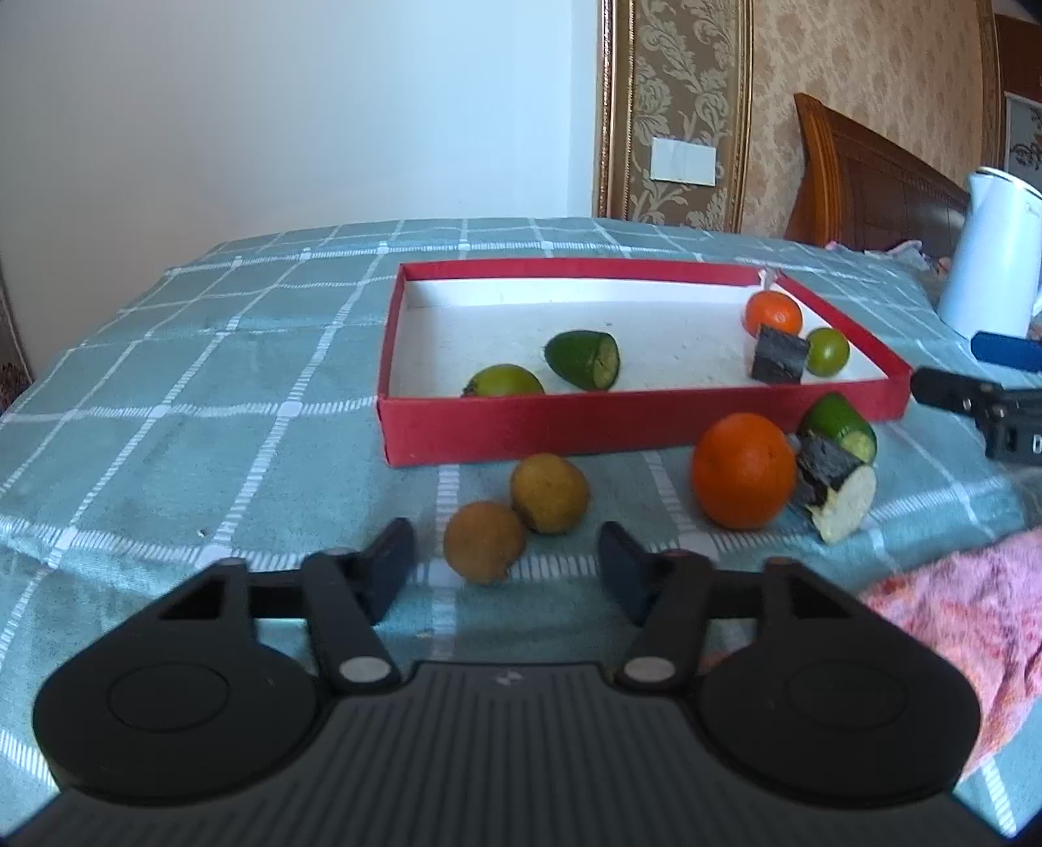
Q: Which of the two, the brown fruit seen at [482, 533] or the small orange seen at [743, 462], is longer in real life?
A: The small orange.
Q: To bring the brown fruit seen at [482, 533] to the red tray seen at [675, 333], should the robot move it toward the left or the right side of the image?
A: Right.
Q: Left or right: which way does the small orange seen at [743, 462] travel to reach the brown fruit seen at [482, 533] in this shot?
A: Left.
